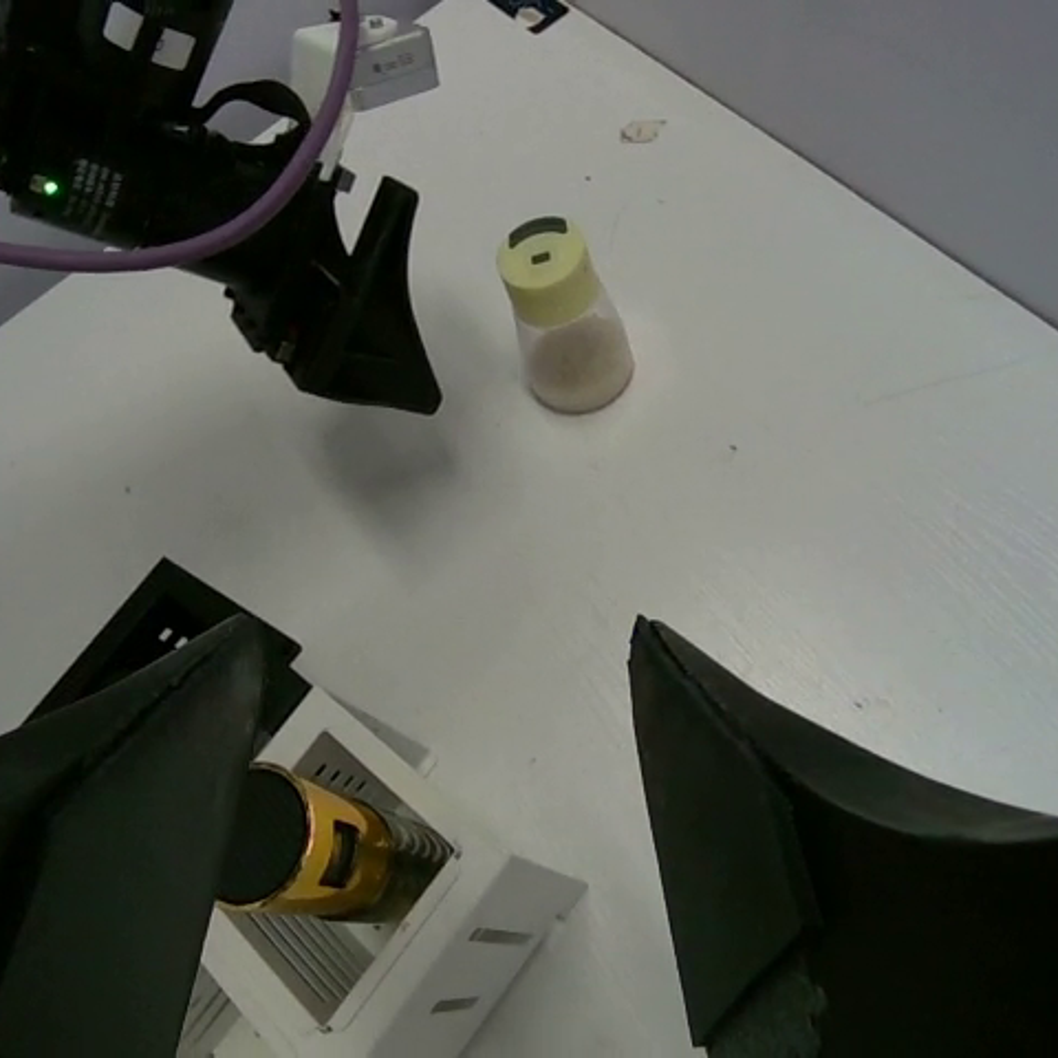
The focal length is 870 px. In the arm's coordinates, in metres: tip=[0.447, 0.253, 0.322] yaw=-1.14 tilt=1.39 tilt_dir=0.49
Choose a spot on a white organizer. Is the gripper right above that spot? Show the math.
White organizer: at (329, 990)
Going straight down, the gripper lands at: (649, 870)
Gap right in the image ≈ -0.102 m
Gap up in the image ≈ -0.052 m
Image right, in the arm's axes = (cos(yaw), sin(yaw)) = (cos(-1.14), sin(-1.14)) = (0.418, -0.909)
Image up, in the arm's axes = (-sin(yaw), cos(yaw)) = (0.909, 0.418)
Move = gap right × image right + gap up × image up = -0.102 × (0.418, -0.909) + (-0.052) × (0.909, 0.418) = (-0.090, 0.071) m
New position = tip + move = (0.447, 0.253) + (-0.090, 0.071) = (0.357, 0.324) m
Distance to move = √((-0.090)² + 0.071²) = 0.115 m
Lined up (within 0.02 m)? 0.115 ≥ 0.02, so no
